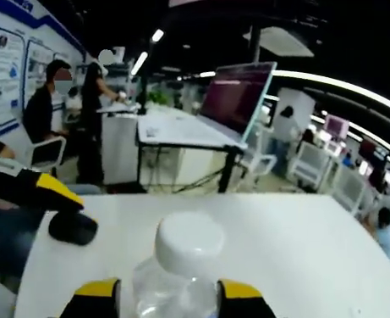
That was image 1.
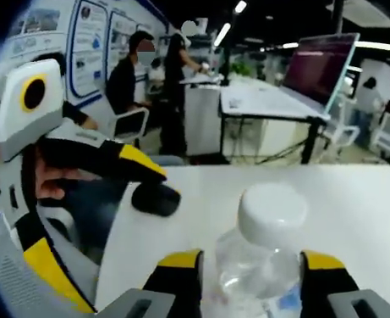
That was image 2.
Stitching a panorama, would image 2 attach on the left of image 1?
yes

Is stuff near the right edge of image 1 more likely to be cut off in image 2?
yes

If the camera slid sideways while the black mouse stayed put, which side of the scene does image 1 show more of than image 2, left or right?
right

